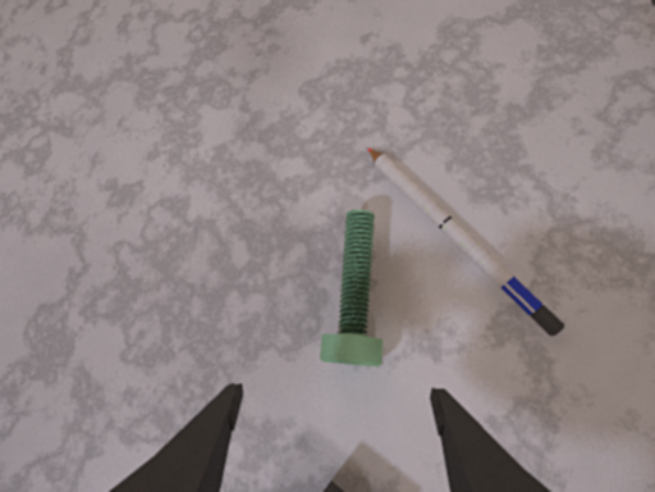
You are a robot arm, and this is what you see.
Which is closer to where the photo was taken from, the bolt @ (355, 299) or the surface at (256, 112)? That would be the bolt @ (355, 299).
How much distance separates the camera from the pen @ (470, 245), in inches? It's about 8.3 inches away.
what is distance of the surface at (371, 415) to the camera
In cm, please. Around 20.5 centimetres.
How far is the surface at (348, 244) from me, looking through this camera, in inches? I'd say 8.3 inches.
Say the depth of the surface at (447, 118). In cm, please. Somewhere near 24.1 centimetres.
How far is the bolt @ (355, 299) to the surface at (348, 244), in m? I'd say 0.029 metres.
